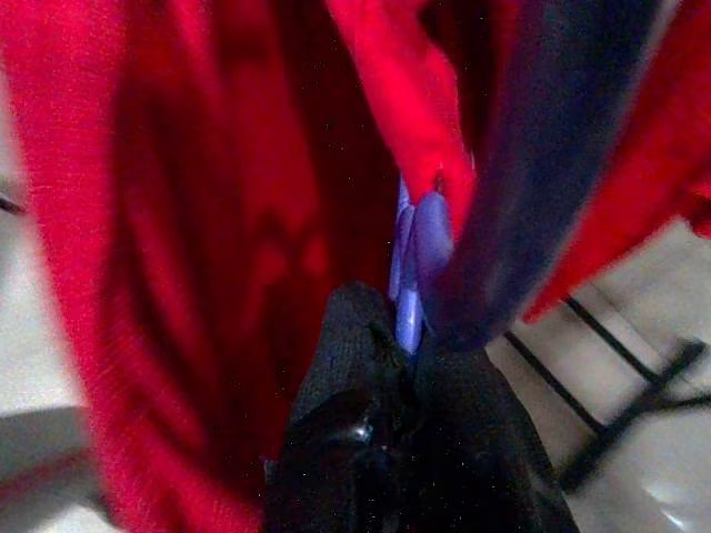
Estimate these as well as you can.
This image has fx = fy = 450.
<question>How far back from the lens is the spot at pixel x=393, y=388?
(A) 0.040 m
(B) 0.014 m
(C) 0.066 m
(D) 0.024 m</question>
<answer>(C)</answer>
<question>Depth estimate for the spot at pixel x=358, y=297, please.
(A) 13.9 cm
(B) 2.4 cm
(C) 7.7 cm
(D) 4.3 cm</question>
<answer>(C)</answer>
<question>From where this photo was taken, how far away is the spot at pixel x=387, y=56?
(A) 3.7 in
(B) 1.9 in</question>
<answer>(A)</answer>
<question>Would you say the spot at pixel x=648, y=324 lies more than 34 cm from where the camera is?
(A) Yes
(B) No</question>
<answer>(A)</answer>
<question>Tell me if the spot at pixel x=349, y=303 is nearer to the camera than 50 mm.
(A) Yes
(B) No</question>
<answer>(B)</answer>
